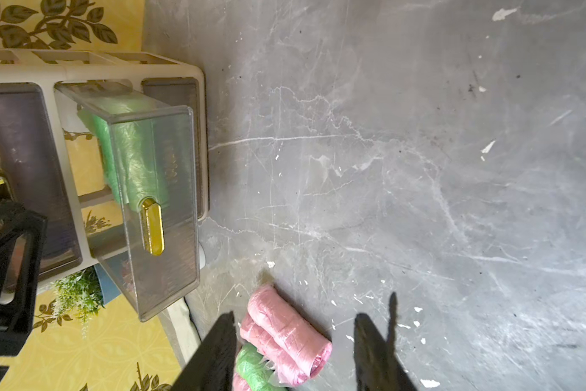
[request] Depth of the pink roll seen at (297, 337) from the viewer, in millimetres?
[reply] ~307 millimetres
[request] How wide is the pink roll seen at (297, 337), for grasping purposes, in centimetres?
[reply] ~3.7 centimetres
